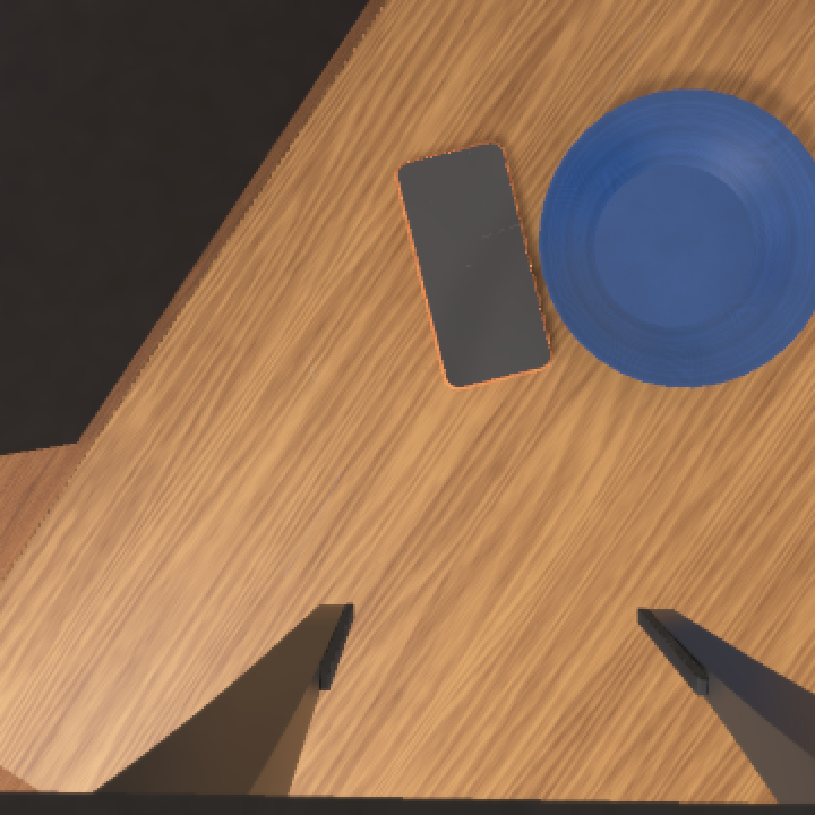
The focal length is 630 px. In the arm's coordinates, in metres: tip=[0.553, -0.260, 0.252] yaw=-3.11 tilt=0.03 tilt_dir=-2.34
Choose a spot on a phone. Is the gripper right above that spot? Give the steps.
Phone: at (474, 266)
Where the gripper would land: (450, 469)
Error right in the image ≈ 0.014 m
Error up in the image ≈ 0.139 m
Image right, in the arm's axes = (cos(yaw), sin(yaw)) = (cos(-3.11), sin(-3.11)) = (-1.000, -0.032)
Image up, in the arm's axes = (-sin(yaw), cos(yaw)) = (0.032, -1.000)
Move = error right · image right + error up · image up = 0.014 · (-1.000, -0.032) + 0.139 · (0.032, -1.000) = (-0.010, -0.139) m
Goal = tip + move = (0.553, -0.260) + (-0.010, -0.139) = (0.543, -0.399) m
Distance to move = √((-0.010)² + (-0.139)²) = 0.139 m
Lined up (within 0.02 m)? 0.139 ≥ 0.02, so no
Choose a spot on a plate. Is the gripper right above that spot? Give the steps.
Plate: at (687, 238)
Where the gripper would land: (450, 469)
Error right in the image ≈ 0.159 m
Error up in the image ≈ 0.159 m
Image right, in the arm's axes = (cos(yaw), sin(yaw)) = (cos(-3.11), sin(-3.11)) = (-1.000, -0.032)
Image up, in the arm's axes = (-sin(yaw), cos(yaw)) = (0.032, -1.000)
Move = error right · image right + error up · image up = 0.159 · (-1.000, -0.032) + 0.159 · (0.032, -1.000) = (-0.154, -0.164) m
Goal = tip + move = (0.553, -0.260) + (-0.154, -0.164) = (0.399, -0.424) m
Distance to move = √((-0.154)² + (-0.164)²) = 0.225 m
Lined up (within 0.02 m)? 0.225 ≥ 0.02, so no
